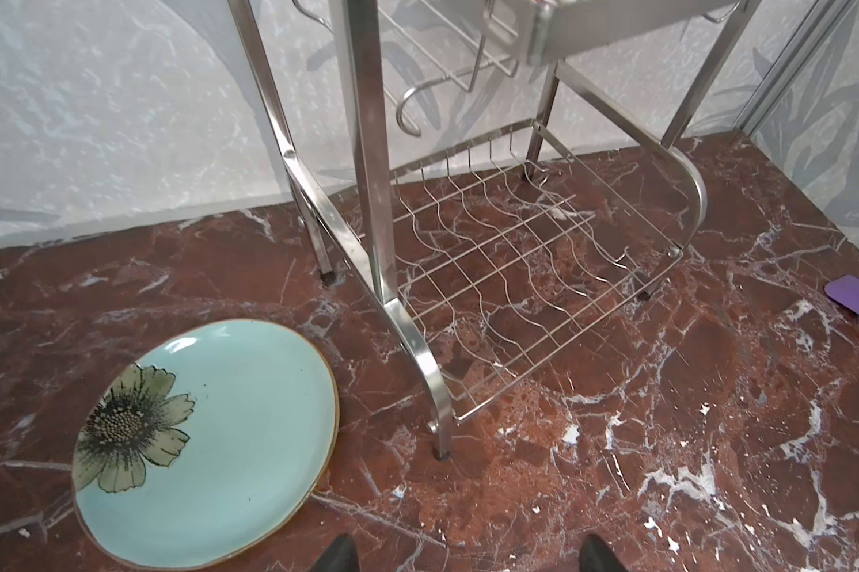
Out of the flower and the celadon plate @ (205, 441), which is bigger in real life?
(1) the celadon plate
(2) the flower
(1) the celadon plate
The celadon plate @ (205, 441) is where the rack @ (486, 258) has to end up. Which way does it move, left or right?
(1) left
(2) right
(1) left
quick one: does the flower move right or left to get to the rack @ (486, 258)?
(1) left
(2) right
(2) right
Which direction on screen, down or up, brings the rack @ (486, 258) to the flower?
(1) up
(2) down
(2) down
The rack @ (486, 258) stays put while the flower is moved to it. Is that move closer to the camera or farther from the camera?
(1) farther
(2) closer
(1) farther
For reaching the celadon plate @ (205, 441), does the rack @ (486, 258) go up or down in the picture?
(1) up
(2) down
(2) down
